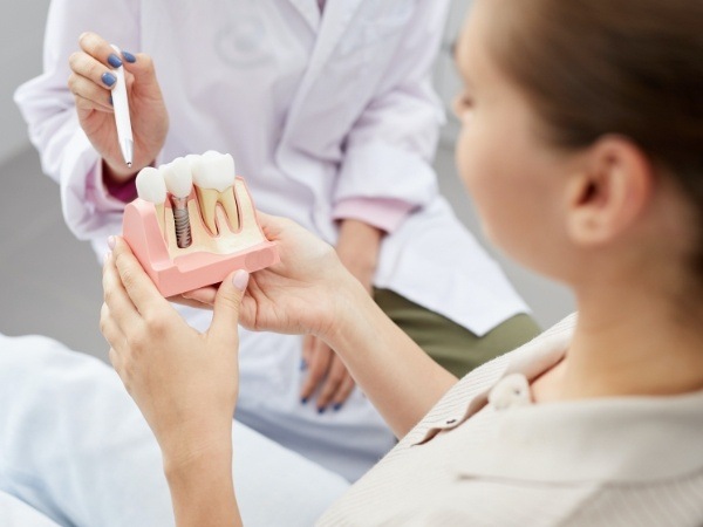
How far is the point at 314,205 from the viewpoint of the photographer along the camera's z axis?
1165 millimetres

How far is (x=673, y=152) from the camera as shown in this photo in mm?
418

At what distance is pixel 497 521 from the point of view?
0.53 metres

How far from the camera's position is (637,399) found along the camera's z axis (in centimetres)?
50

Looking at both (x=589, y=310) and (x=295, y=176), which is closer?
(x=589, y=310)

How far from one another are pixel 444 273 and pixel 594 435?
0.64m

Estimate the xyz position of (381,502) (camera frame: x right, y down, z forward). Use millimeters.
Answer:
(22, 176, 640)

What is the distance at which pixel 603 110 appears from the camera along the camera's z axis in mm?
415

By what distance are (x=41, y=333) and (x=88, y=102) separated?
32.8 inches

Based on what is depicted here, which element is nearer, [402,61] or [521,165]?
[521,165]

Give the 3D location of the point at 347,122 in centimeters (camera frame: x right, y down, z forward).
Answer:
(-1, -19, 117)

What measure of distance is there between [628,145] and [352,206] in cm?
75

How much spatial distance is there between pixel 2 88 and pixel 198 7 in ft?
2.87

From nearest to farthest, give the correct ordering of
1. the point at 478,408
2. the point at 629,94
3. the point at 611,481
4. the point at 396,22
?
the point at 629,94 < the point at 611,481 < the point at 478,408 < the point at 396,22

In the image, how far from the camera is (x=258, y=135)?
1105 mm

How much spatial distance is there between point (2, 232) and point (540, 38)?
1.56 m

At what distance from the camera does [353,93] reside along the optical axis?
1146mm

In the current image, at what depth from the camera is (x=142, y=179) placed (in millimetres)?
716

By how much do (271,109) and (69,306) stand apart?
0.76 metres

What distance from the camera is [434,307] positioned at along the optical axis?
1117 millimetres

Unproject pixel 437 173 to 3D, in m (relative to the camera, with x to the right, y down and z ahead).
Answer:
(0.20, -0.21, 2.06)

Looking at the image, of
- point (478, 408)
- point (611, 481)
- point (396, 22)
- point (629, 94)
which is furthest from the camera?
point (396, 22)

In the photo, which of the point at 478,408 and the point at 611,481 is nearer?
the point at 611,481
